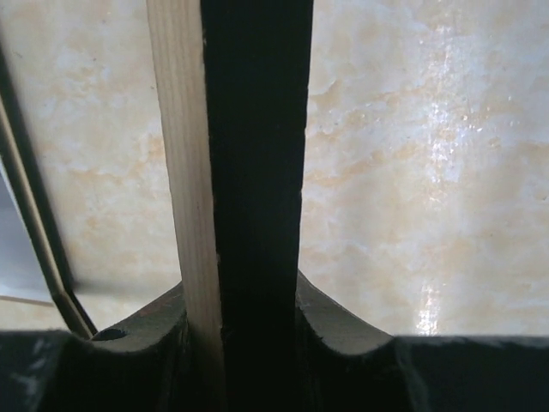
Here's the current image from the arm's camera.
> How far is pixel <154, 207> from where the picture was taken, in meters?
~0.323 m
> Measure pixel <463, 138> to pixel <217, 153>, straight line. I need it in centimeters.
~23.0 cm
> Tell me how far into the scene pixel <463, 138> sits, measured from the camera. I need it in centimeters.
~24.9 cm
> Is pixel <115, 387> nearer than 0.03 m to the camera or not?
no
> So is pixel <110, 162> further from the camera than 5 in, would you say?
yes
